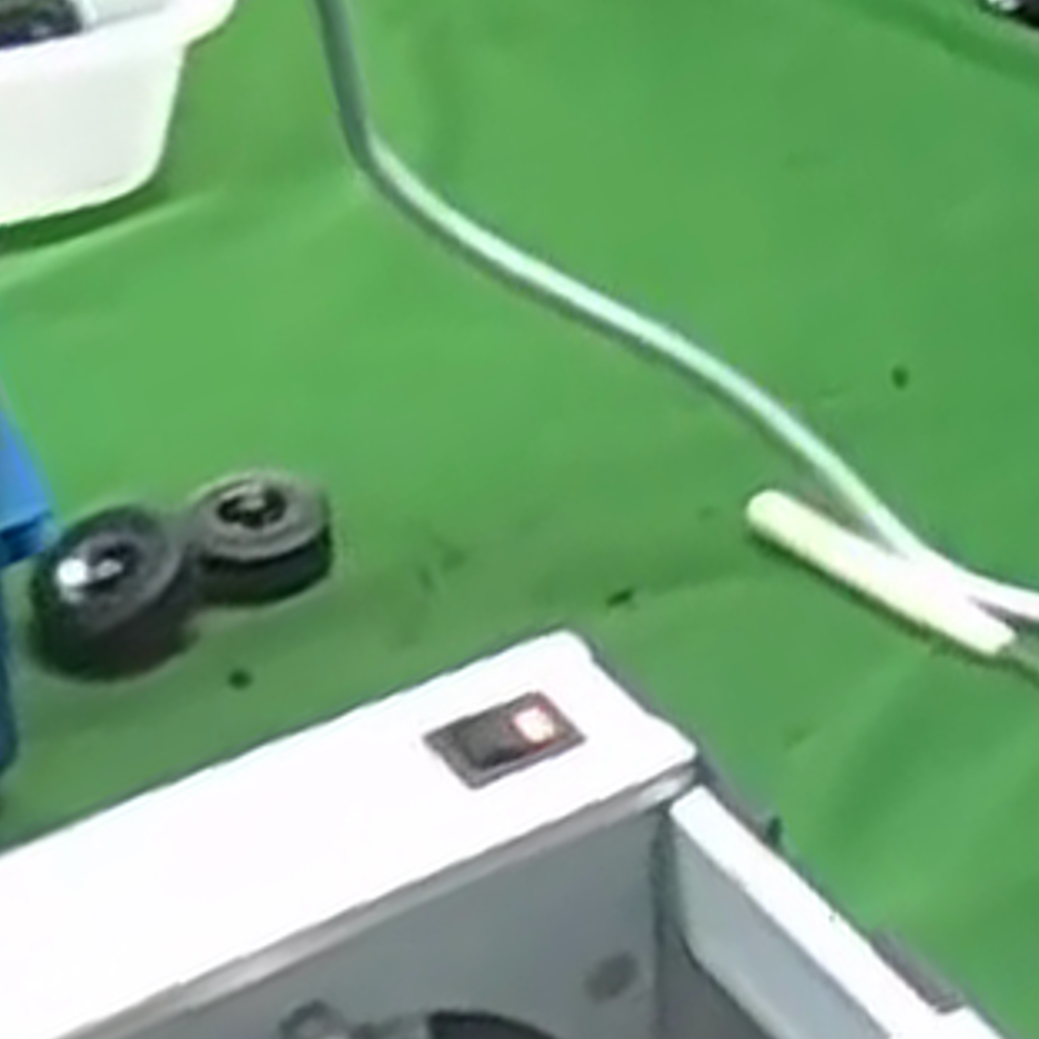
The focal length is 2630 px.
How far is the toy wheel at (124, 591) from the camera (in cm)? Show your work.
Opposite edges: (114, 505), (114, 677)
Real size ≈ 4.1 cm
Size in the image = 677 - 505 = 172 px
Depth = focal length × real size / size in the image = 2630 × 4.1 / 172 = 62.7 cm
